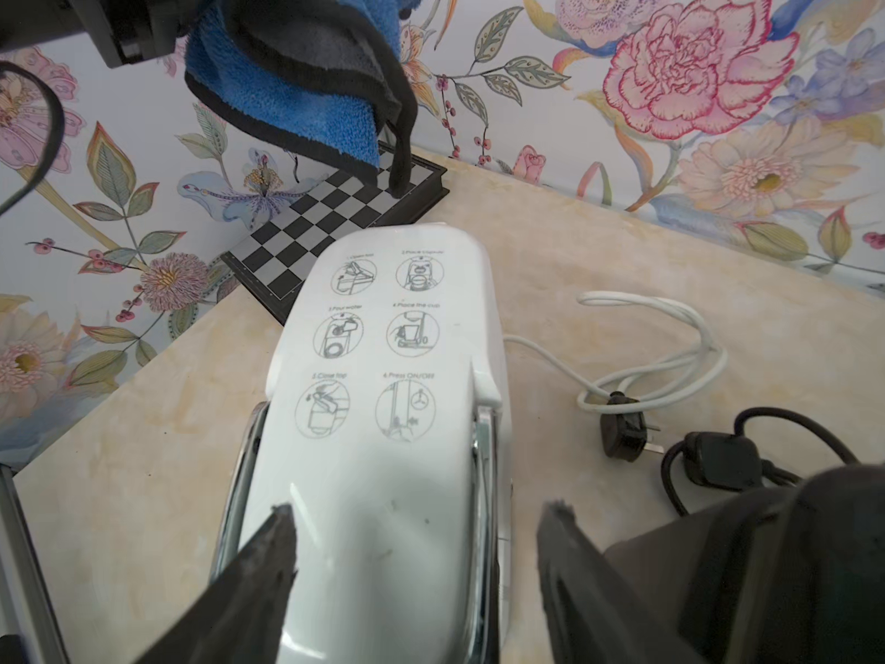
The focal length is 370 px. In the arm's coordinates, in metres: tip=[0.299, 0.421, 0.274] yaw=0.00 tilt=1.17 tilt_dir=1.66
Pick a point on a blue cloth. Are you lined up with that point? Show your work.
Blue cloth: at (330, 120)
Going straight down, the gripper lands at: (431, 548)
Offset right in the picture ≈ -0.032 m
Offset up in the picture ≈ 0.138 m
Picture right, in the arm's axes = (cos(yaw), sin(yaw)) = (cos(0.00), sin(0.00)) = (1.000, 0.000)
Picture up, in the arm's axes = (-sin(yaw), cos(yaw)) = (0.000, 1.000)
Move = offset right × picture right + offset up × picture up = -0.032 × (1.000, 0.000) + 0.138 × (0.000, 1.000) = (-0.032, 0.138) m
Goal = tip + move = (0.299, 0.421) + (-0.032, 0.138) = (0.267, 0.559) m
Length of the move = √((-0.032)² + 0.138²) = 0.142 m
Lined up (within 0.02 m)? 0.142 ≥ 0.02, so no
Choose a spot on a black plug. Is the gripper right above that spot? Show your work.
Black plug: at (625, 436)
Going straight down, the gripper lands at: (431, 548)
Offset right in the picture ≈ 0.133 m
Offset up in the picture ≈ 0.107 m
Picture right, in the arm's axes = (cos(yaw), sin(yaw)) = (cos(0.00), sin(0.00)) = (1.000, 0.000)
Picture up, in the arm's axes = (-sin(yaw), cos(yaw)) = (0.000, 1.000)
Move = offset right × picture right + offset up × picture up = 0.133 × (1.000, 0.000) + 0.107 × (0.000, 1.000) = (0.133, 0.107) m
Goal = tip + move = (0.299, 0.421) + (0.133, 0.107) = (0.432, 0.528) m
Length of the move = √(0.133² + 0.107²) = 0.171 m
Lined up (within 0.02 m)? 0.171 ≥ 0.02, so no
